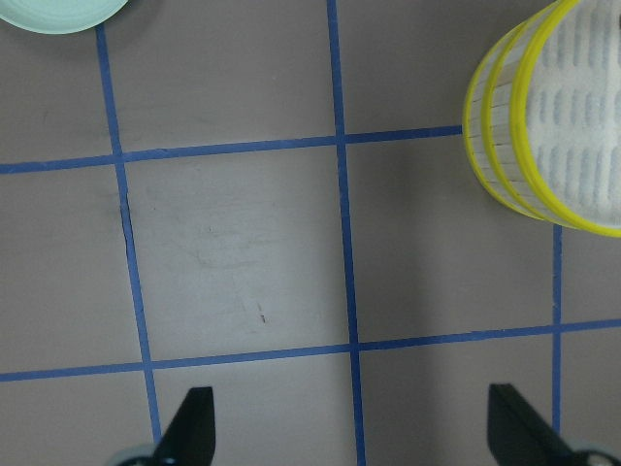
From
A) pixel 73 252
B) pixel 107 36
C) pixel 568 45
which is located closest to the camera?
pixel 568 45

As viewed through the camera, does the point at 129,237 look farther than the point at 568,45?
Yes

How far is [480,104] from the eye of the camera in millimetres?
435

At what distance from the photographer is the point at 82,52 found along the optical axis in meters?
0.465

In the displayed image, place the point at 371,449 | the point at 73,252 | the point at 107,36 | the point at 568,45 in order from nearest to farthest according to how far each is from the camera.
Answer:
the point at 568,45, the point at 107,36, the point at 73,252, the point at 371,449

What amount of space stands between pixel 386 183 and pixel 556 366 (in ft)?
0.997

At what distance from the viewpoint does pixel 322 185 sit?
496mm

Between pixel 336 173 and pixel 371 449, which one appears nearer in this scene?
pixel 336 173

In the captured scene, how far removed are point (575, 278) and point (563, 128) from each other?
20.1cm

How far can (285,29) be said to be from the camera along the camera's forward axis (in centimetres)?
46.9

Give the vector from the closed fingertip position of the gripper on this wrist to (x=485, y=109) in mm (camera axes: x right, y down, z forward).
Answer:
(149, -174, 261)

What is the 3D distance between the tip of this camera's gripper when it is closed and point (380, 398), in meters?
0.406

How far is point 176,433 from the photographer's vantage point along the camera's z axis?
0.117m

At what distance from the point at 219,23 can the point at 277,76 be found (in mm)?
78

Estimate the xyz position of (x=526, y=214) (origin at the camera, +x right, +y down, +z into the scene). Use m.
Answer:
(0.224, -0.019, 0.475)

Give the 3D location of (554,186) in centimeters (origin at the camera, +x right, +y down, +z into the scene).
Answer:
(22.0, -4.2, 41.2)

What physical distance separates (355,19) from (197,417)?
0.447 m

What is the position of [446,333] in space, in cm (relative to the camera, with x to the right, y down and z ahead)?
(15.5, 11.9, 52.7)

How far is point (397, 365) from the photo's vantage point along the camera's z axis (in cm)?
53.0

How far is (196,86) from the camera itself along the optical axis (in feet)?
1.559

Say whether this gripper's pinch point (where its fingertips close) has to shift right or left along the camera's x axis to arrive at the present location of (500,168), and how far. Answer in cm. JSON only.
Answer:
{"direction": "right", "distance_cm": 16.1}

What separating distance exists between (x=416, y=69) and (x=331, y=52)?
0.093 m

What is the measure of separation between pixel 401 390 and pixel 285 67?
39.2 centimetres

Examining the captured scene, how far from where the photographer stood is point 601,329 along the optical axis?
532mm

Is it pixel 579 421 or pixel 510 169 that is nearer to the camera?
pixel 510 169

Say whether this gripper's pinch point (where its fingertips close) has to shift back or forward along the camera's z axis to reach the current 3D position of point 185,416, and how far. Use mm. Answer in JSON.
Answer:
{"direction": "back", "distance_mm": 36}

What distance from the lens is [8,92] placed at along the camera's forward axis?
469 mm
